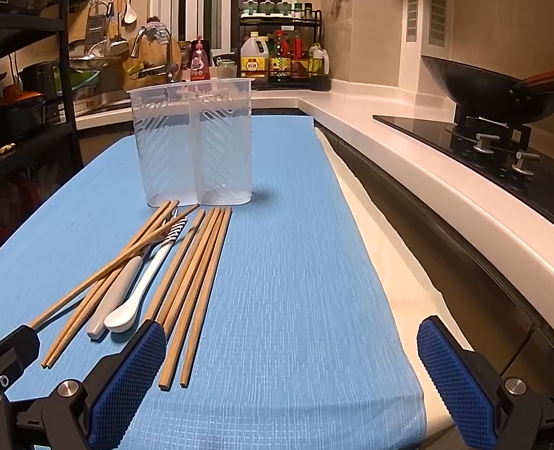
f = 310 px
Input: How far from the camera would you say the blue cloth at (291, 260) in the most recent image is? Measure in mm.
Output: The blue cloth at (291, 260) in the most recent image sits 285 millimeters from the camera.
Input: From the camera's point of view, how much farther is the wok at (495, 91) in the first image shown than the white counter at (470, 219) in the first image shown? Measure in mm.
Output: From the camera, the wok at (495, 91) in the first image shown is more distant than the white counter at (470, 219) in the first image shown by 149 millimeters.
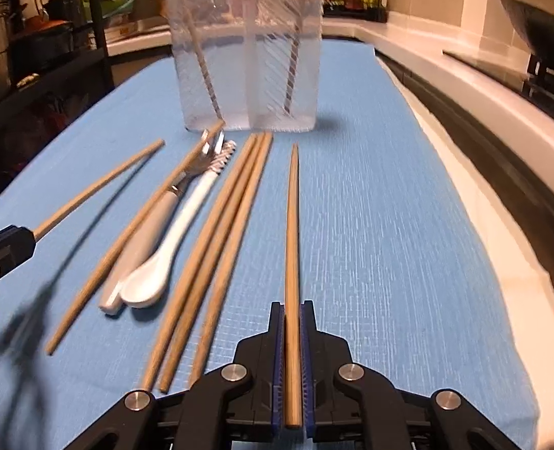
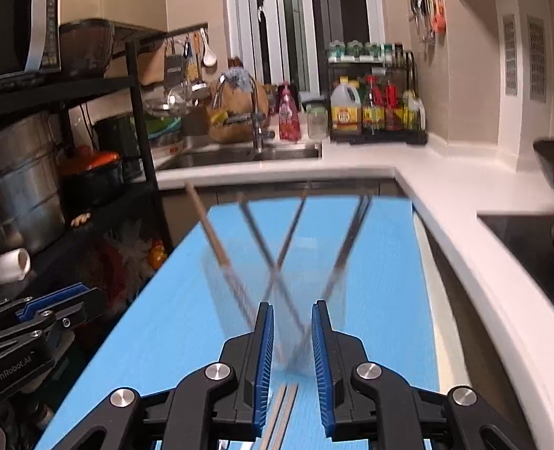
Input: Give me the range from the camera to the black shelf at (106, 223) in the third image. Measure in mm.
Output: The camera depth at the black shelf at (106, 223) in the third image is 763 millimeters.
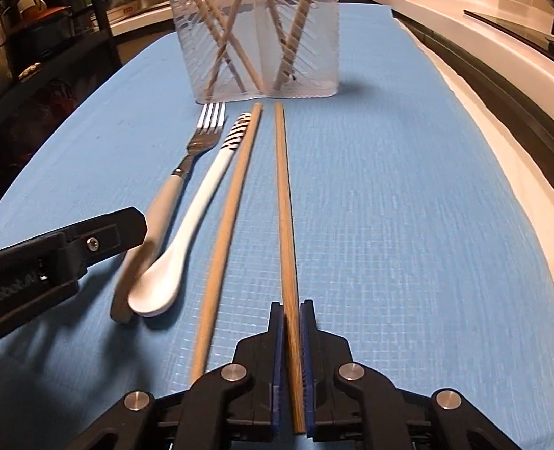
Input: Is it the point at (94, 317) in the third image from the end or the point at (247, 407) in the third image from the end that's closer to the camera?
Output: Of the point at (247, 407) in the third image from the end and the point at (94, 317) in the third image from the end, the one nearer the lens is the point at (247, 407) in the third image from the end.
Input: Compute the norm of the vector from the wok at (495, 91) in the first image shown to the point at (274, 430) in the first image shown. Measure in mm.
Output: Measured point to point, the wok at (495, 91) in the first image shown and the point at (274, 430) in the first image shown are 592 millimeters apart.
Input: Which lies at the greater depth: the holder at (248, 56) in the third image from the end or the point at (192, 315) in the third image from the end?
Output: Between the holder at (248, 56) in the third image from the end and the point at (192, 315) in the third image from the end, the more distant from the lens is the holder at (248, 56) in the third image from the end.
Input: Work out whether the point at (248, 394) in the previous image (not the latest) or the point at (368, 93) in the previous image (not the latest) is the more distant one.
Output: Of the point at (248, 394) in the previous image (not the latest) and the point at (368, 93) in the previous image (not the latest), the one sitting further away is the point at (368, 93) in the previous image (not the latest).
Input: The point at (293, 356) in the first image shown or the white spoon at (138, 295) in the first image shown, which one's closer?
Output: Between the white spoon at (138, 295) in the first image shown and the point at (293, 356) in the first image shown, the one closer to the camera is the point at (293, 356) in the first image shown.
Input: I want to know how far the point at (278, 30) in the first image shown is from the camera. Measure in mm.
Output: The estimated depth of the point at (278, 30) in the first image shown from the camera is 1286 millimeters.
